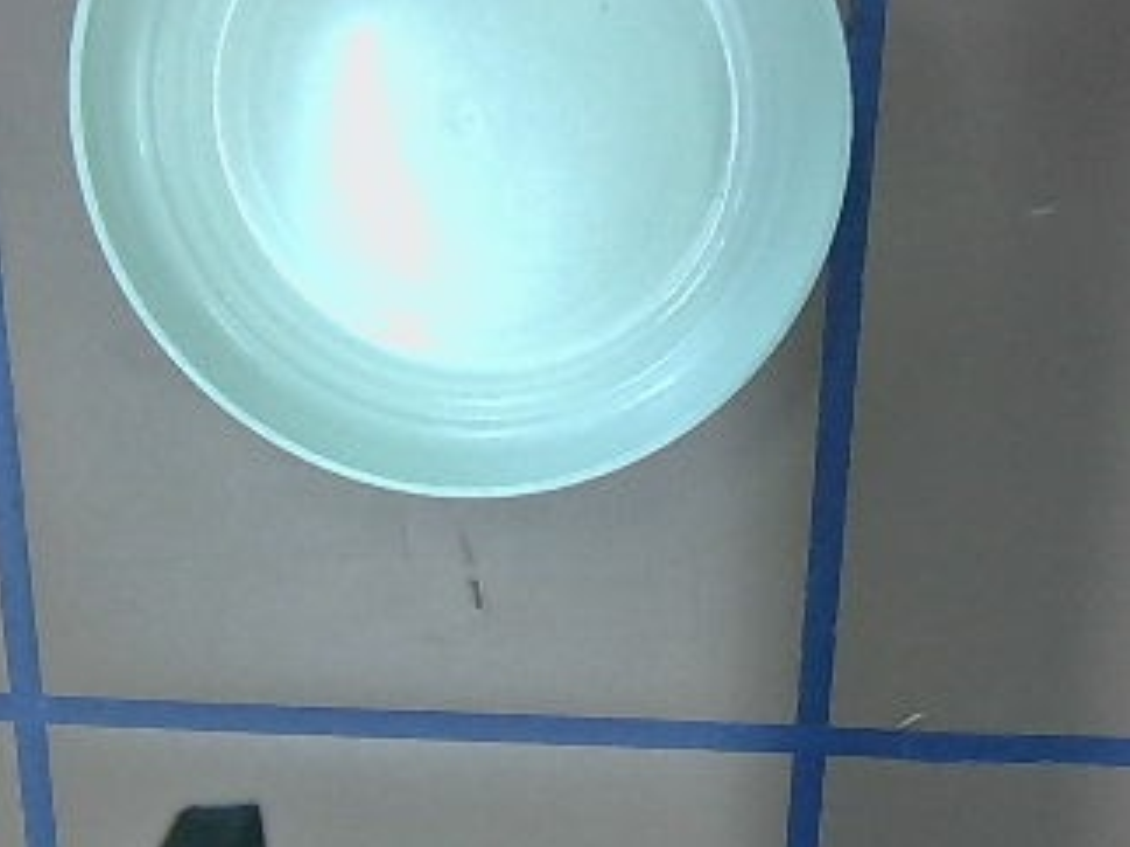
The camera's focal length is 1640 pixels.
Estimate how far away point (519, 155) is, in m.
0.430
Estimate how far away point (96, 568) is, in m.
0.481
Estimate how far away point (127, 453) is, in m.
0.469
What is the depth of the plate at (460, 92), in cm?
41.2
